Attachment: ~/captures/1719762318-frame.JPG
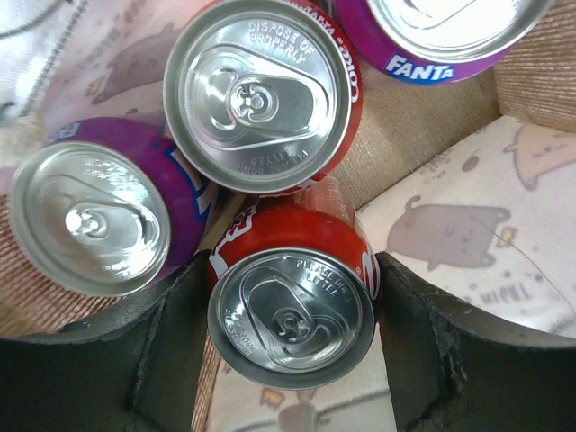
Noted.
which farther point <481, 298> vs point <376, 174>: Point <376, 174>
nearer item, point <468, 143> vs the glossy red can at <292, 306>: The glossy red can at <292, 306>
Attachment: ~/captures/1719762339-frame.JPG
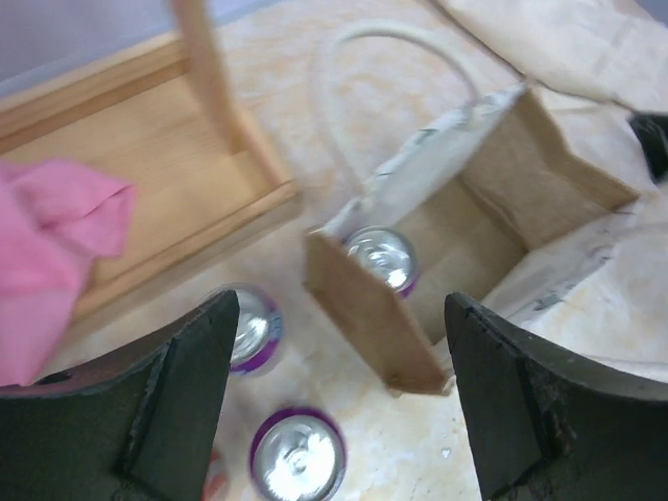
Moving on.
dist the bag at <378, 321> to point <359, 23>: 41 centimetres
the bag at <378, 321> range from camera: 30 centimetres
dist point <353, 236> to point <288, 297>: 13 centimetres
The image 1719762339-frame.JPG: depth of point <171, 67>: 45 centimetres
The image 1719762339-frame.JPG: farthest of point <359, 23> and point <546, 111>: Point <359, 23>
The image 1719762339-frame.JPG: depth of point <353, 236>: 30 centimetres
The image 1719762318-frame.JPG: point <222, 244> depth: 12 centimetres
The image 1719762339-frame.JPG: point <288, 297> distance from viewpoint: 40 centimetres
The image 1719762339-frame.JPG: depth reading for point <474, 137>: 35 centimetres
